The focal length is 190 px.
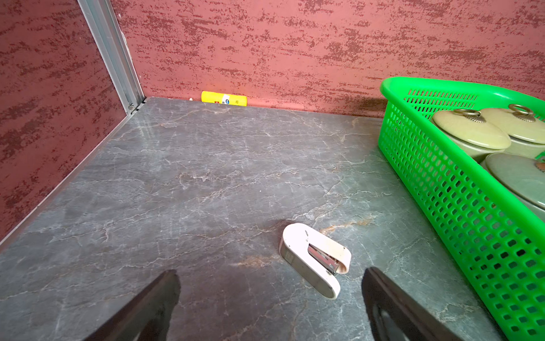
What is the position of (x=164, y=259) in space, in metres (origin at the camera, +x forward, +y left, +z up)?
(0.185, 0.103, -0.082)

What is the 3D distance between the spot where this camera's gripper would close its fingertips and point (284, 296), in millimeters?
98

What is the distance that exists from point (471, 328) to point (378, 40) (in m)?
0.413

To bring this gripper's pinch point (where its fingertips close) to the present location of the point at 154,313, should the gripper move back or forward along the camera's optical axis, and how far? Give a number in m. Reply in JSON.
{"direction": "back", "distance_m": 0.018}

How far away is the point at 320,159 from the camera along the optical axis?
12.29 inches

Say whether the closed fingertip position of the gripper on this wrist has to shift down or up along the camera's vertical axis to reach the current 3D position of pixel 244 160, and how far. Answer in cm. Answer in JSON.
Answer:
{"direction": "up", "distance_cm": 6.2}

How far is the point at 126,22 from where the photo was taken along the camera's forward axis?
350mm

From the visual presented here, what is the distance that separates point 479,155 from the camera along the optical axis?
216 mm

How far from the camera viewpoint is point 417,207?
261mm

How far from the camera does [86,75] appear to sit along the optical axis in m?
0.324

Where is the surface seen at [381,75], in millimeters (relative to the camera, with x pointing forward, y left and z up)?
(408, -238, 187)

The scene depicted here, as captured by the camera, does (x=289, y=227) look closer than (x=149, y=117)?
Yes

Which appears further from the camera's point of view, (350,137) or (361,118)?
(361,118)

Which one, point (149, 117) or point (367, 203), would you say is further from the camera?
point (149, 117)

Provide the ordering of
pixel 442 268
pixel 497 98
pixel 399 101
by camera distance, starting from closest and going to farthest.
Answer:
pixel 442 268 → pixel 399 101 → pixel 497 98

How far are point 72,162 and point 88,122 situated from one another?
6.9cm

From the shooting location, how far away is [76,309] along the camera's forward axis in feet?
0.501

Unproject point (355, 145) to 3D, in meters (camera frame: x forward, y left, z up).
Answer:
(0.349, -0.155, 0.041)

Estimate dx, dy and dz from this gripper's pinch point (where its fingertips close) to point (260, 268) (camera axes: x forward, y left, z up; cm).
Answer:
(9.3, 1.0, -4.1)

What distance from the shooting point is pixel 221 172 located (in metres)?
0.272

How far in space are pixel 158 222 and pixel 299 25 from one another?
0.377 meters

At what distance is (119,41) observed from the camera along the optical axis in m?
0.357

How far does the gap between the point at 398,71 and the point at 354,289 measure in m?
0.417

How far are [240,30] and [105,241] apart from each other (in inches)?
14.48

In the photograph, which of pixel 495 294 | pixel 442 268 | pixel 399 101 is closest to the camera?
pixel 495 294

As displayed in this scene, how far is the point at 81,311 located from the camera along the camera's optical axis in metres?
0.153

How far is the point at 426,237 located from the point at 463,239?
0.130 feet
